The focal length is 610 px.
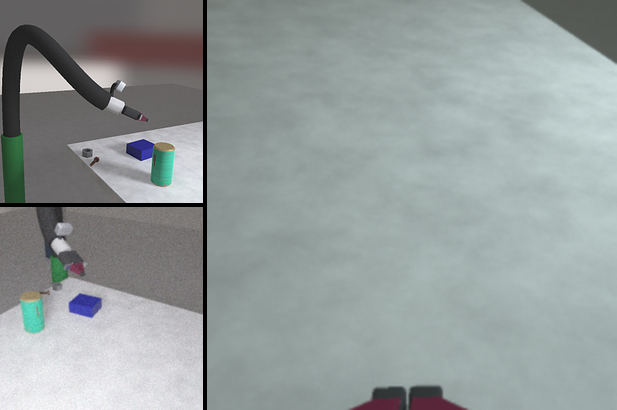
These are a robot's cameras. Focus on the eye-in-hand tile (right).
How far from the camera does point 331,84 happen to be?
0.713m

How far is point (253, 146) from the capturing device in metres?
0.569

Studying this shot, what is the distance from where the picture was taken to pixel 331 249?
1.458ft

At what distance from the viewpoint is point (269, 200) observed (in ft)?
1.619

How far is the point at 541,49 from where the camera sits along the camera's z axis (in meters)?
0.899

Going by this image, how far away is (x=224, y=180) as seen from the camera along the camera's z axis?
51.4 cm

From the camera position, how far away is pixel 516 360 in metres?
0.364

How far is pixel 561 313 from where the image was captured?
0.404 metres
